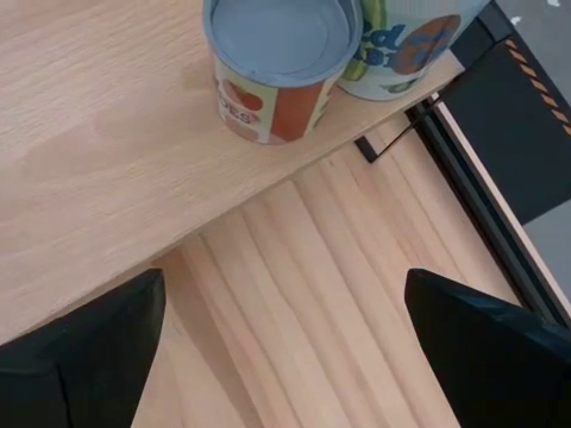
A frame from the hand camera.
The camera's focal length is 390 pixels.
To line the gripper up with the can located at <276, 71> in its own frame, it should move 0.1 inches left and 2.2 inches up.
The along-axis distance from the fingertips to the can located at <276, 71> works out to 2.9 inches.
